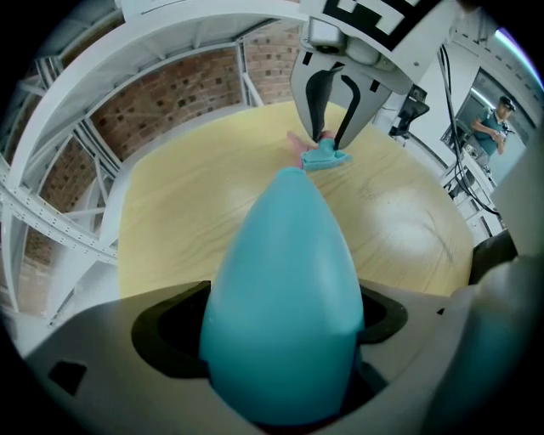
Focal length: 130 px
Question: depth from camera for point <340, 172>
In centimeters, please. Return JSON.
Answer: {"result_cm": 17.0}

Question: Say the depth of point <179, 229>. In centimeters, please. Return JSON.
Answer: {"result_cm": 13.3}

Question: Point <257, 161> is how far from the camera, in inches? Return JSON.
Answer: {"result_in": 7.1}

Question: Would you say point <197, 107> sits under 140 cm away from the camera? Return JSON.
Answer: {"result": true}

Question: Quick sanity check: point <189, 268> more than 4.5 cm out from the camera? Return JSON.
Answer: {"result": true}

